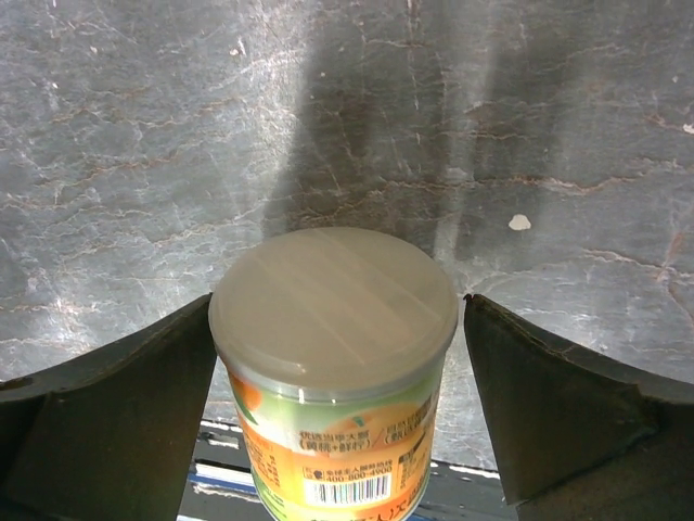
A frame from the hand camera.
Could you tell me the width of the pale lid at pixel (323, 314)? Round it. ~7 centimetres
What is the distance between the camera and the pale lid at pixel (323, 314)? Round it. ~12 centimetres
